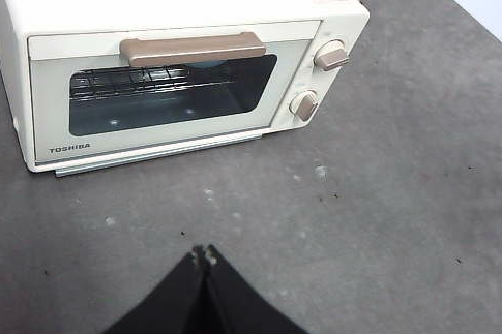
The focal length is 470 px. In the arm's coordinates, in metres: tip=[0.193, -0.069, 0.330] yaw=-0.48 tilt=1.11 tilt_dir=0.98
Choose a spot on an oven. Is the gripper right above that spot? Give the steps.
Oven: pixel (175, 42)
Where the gripper would land: below the picture
Offset right in the picture ≈ 0.002 m
Offset up in the picture ≈ 0.301 m
Picture right, in the arm's axes = (cos(yaw), sin(yaw)) = (cos(-0.48), sin(-0.48)) = (0.887, -0.462)
Picture up, in the arm's axes = (-sin(yaw), cos(yaw)) = (0.462, 0.887)
Move = offset right * picture right + offset up * picture up = 0.002 * (0.887, -0.462) + 0.301 * (0.462, 0.887) = (0.141, 0.266) m
New position = tip + move = (0.193, -0.069) + (0.141, 0.266) = (0.334, 0.197) m
Distance to move = sqrt(0.141^2 + 0.266^2) = 0.301 m
Lined up (within 0.02 m)? 0.301 >= 0.02, so no
